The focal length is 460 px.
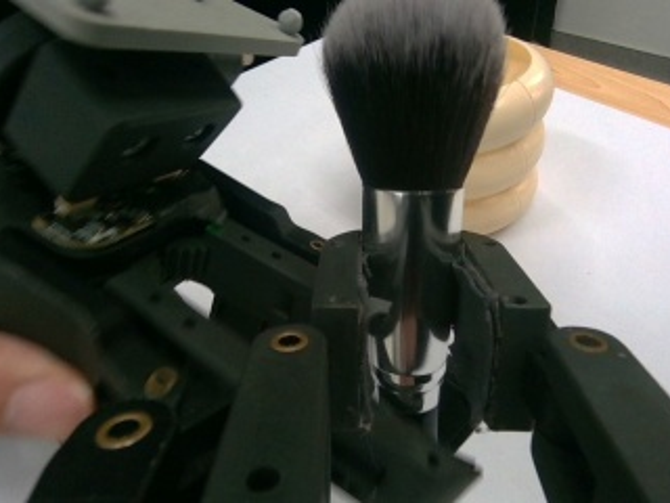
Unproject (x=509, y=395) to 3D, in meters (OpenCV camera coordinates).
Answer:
(0.028, 0.023, 0.072)

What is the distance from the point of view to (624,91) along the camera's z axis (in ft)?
1.34

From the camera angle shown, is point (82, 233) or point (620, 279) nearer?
point (82, 233)

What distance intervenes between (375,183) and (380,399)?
41 mm

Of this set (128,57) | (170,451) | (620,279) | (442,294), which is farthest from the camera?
(620,279)

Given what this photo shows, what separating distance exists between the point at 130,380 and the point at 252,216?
6.7cm

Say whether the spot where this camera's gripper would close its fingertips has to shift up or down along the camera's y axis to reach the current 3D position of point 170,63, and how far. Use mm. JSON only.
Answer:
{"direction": "up", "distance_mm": 51}

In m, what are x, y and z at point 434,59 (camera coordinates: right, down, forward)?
(0.015, -0.030, 0.069)

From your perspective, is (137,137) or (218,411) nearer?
(218,411)

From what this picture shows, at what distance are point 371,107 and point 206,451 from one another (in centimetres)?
5.8

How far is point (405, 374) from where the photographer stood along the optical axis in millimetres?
88

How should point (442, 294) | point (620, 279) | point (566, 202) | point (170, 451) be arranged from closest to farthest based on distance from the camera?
point (170, 451), point (442, 294), point (620, 279), point (566, 202)

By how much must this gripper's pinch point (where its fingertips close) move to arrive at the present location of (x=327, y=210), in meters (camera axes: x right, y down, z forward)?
(-0.021, -0.036, 0.224)

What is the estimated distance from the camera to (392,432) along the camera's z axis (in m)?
0.09

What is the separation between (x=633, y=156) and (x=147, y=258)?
0.34 meters

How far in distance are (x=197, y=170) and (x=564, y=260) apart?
22.0cm

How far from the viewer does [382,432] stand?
3.70 inches

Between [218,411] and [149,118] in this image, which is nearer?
[218,411]

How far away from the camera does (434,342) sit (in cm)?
8.6

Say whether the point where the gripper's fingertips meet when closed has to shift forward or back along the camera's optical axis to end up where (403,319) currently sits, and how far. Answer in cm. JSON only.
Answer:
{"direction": "back", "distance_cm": 2.6}

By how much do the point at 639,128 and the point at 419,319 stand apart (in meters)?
0.35

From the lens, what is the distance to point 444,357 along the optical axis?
88 millimetres

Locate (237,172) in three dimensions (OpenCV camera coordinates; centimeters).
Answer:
(-8.1, -6.6, 38.7)

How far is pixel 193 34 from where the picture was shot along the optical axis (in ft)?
0.30

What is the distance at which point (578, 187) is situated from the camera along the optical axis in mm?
303

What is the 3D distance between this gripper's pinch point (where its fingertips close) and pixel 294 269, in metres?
0.03

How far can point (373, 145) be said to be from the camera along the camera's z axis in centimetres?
7.8
